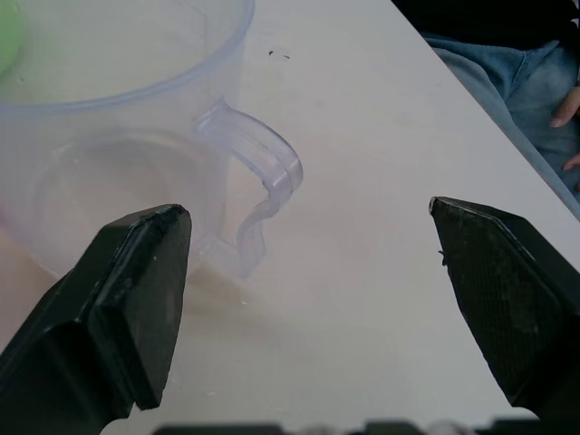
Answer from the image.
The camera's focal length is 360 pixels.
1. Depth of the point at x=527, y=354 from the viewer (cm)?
6.3 centimeters
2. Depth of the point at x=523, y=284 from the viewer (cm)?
6.4 centimeters
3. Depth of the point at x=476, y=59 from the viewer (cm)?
77.5 centimeters
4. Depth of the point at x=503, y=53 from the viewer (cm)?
77.6 centimeters
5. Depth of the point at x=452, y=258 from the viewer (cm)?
9.0 centimeters
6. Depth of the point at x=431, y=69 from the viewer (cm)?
32.1 centimeters
